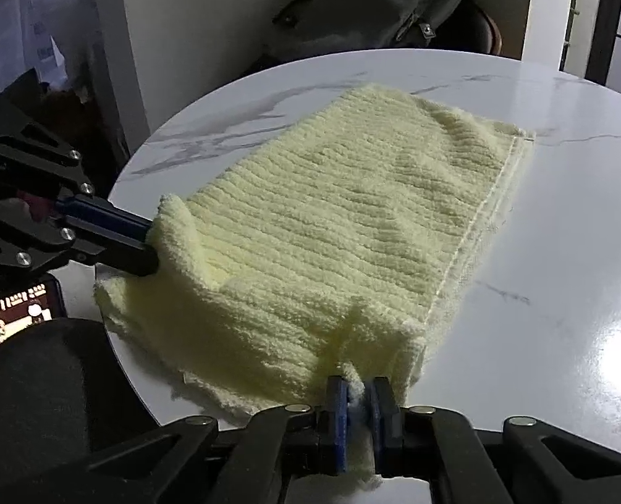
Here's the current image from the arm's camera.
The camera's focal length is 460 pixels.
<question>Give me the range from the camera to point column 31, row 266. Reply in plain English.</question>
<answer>From the look of it, point column 31, row 266 is 17.9 cm from the camera.</answer>
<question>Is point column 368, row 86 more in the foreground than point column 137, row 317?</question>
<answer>No.</answer>
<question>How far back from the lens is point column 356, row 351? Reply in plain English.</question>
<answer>Point column 356, row 351 appears at a camera distance of 15.2 cm.</answer>
